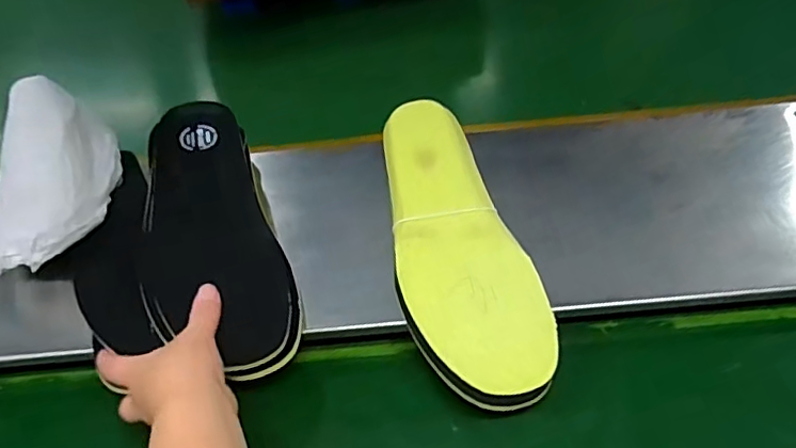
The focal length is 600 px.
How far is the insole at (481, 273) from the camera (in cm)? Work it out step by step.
Edge pixels: (392, 112), (536, 403)
Actual size ≈ 27.5 cm
Size in the image = √((536 − 392)² + (403 − 112)²) = 325 px
Depth = focal length × actual size ÷ size in the image = 600 × 27.5 ÷ 325 = 50.8 cm
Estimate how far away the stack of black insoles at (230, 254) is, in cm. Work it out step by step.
Edge pixels: (165, 113), (258, 379)
Actual size ≈ 24.3 cm
Size in the image = √((258 − 165)² + (379 − 113)²) = 282 px
Depth = focal length × actual size ÷ size in the image = 600 × 24.3 ÷ 282 = 51.7 cm
